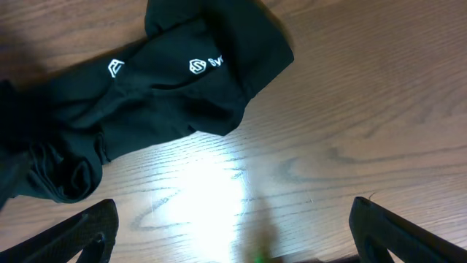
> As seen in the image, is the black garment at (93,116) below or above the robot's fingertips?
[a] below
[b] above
b
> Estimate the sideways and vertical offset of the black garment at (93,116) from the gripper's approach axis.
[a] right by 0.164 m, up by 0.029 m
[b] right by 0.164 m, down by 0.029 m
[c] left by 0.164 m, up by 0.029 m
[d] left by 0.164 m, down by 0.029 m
d
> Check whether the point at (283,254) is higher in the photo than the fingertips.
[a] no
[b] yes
a
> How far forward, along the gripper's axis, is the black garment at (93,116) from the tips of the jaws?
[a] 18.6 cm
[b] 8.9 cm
a
